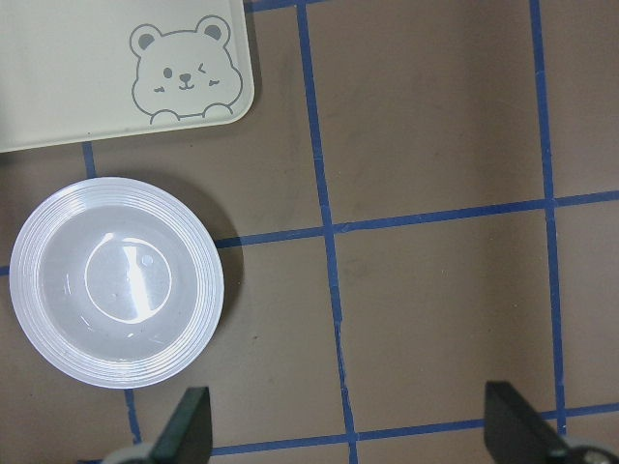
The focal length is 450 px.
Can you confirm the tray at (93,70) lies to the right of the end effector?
no
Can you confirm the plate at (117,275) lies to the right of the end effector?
no
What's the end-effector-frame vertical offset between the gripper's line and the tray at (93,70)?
That's 19.1 cm up, gripper frame.
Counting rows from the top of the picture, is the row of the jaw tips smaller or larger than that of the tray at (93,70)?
The row number is larger for the jaw tips.
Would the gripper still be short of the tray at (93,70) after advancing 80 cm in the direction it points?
no
